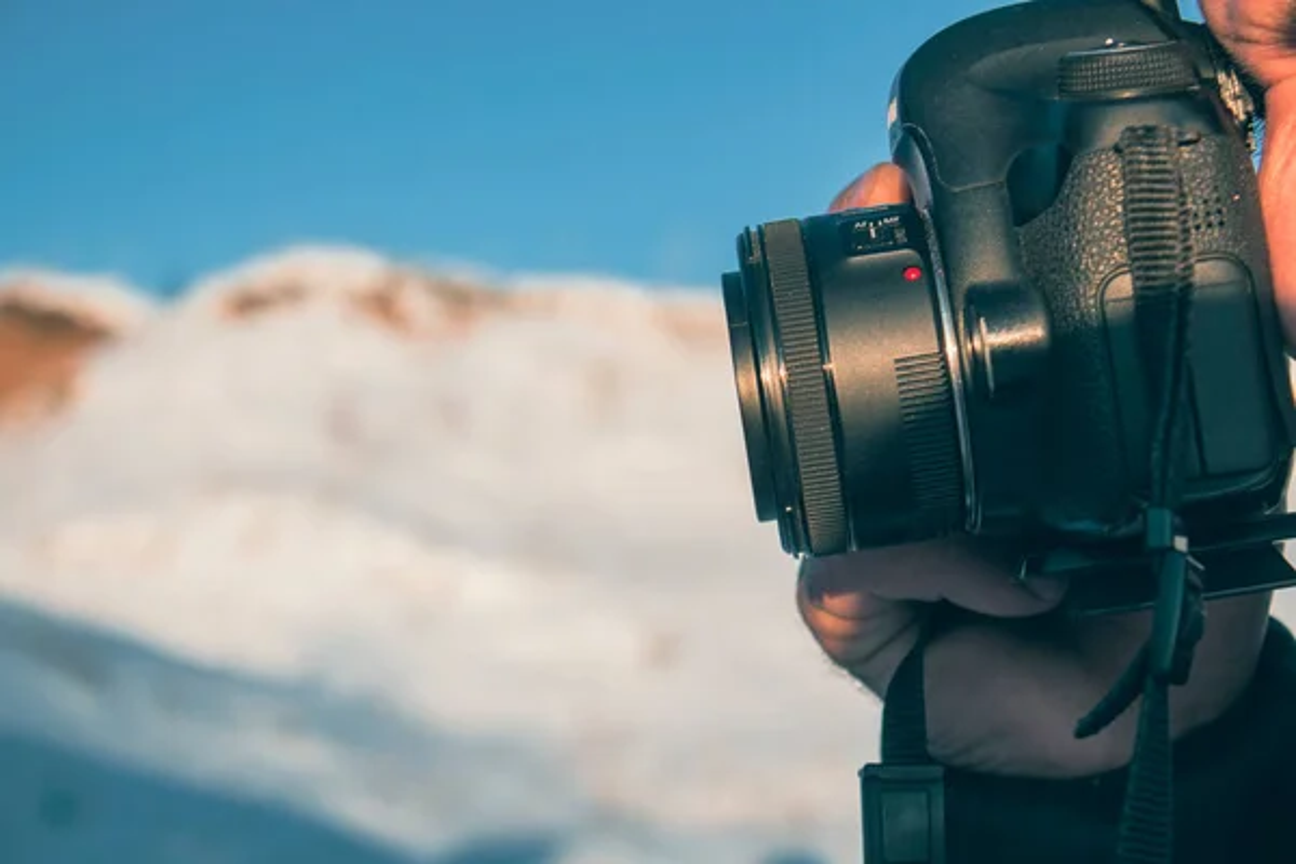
Straight-line distance, the camera lens seen at (845, 381) to the lens focus ring seen at (806, 394): 0.3 in.
Lengthwise, the lens focus ring seen at (806, 394) comes in at around 2.7 in.
At full length, the camera lens measures close to 2.6 in.
Seen from the camera, the lens focus ring seen at (806, 394) lies at a depth of 17.8 in.
